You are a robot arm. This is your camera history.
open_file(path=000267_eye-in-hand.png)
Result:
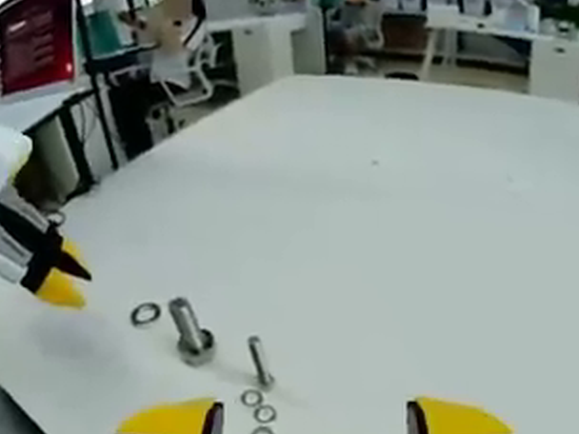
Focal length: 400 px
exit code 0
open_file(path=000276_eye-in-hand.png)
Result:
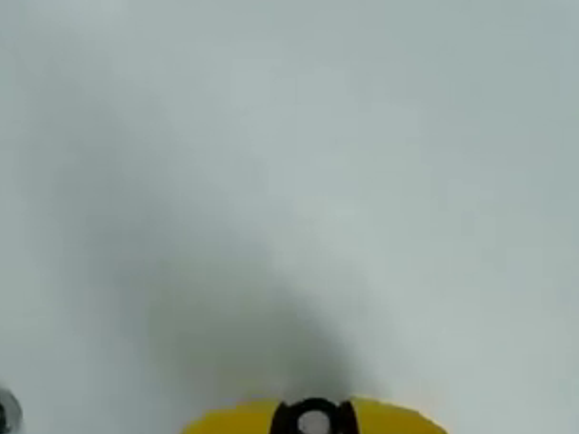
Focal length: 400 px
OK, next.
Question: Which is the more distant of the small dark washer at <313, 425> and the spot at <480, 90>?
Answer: the spot at <480, 90>

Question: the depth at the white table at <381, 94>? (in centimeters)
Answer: ~15.3 centimeters

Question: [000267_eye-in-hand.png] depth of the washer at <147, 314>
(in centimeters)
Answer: ~41.1 centimeters

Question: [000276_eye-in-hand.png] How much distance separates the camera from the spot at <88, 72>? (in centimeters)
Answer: ~16.1 centimeters

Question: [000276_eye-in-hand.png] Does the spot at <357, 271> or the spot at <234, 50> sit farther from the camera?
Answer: the spot at <234, 50>

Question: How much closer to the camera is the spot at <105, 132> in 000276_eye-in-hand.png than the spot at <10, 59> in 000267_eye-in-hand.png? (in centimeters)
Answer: 58.8 centimeters

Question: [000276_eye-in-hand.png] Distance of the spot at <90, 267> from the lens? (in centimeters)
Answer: ~13.8 centimeters

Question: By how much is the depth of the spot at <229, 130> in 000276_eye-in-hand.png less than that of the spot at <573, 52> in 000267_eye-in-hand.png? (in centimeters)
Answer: 195.2 centimeters

